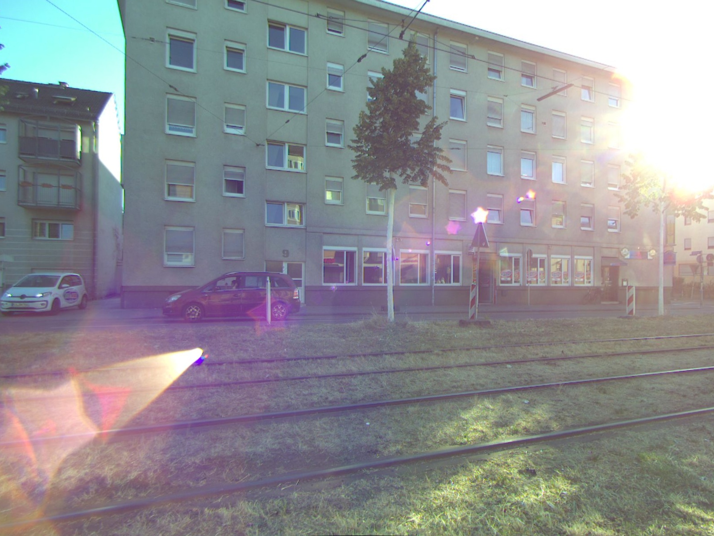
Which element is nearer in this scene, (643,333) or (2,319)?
(643,333)

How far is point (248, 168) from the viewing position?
20059mm

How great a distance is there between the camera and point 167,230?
18.8 m

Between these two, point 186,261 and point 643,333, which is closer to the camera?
point 643,333

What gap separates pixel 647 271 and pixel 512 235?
1243 centimetres

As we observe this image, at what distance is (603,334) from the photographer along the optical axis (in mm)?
11037

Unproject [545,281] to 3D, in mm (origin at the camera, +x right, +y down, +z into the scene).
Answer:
(11677, 795, 27144)

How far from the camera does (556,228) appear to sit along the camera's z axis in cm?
2742

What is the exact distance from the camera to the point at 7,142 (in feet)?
94.4

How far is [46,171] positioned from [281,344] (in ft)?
97.3

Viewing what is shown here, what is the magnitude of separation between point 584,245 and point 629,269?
445 centimetres

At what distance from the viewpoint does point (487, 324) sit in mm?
11735

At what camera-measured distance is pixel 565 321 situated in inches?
516

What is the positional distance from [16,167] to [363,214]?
23288 millimetres

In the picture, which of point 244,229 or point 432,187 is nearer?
point 244,229

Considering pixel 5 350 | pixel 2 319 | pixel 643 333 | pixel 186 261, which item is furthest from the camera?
pixel 186 261

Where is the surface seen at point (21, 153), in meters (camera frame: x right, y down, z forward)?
(-21.24, -6.93, 28.11)

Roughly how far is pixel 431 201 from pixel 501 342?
15.1m

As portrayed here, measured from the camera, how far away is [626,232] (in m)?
30.1

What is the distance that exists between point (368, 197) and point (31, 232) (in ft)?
74.6

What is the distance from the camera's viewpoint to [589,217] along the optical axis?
1132 inches

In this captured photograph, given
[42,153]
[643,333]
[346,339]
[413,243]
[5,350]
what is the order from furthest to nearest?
1. [42,153]
2. [413,243]
3. [643,333]
4. [346,339]
5. [5,350]

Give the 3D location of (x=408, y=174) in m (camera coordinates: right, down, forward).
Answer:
(1.35, -2.34, 11.46)
